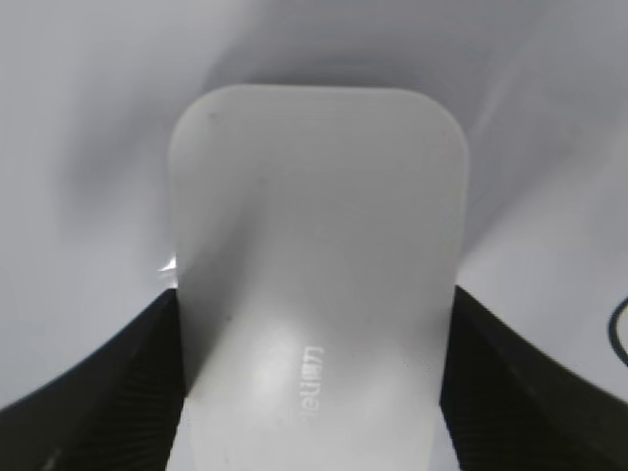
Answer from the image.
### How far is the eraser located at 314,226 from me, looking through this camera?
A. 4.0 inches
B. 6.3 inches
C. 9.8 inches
A

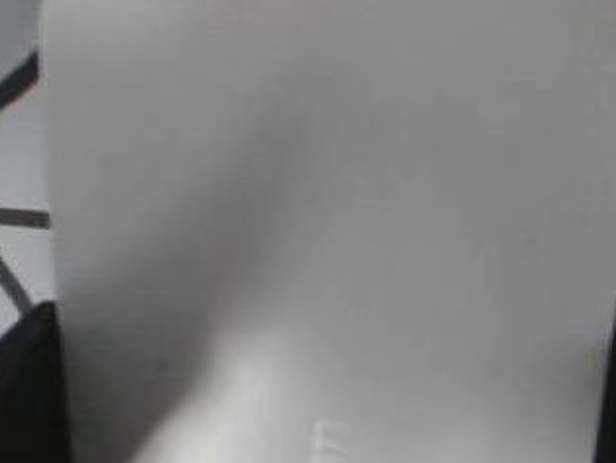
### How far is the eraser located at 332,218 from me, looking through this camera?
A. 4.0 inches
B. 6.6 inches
A

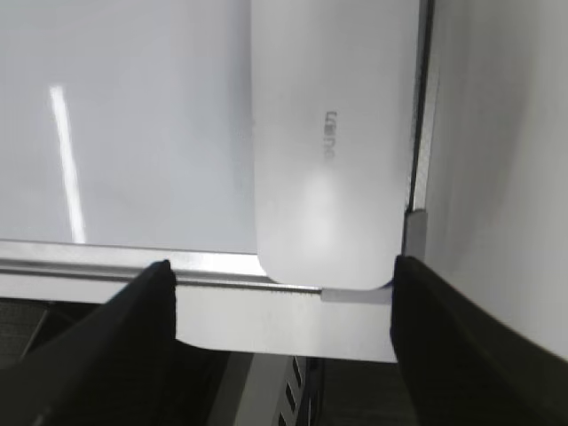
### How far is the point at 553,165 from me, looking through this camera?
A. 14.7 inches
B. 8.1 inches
B

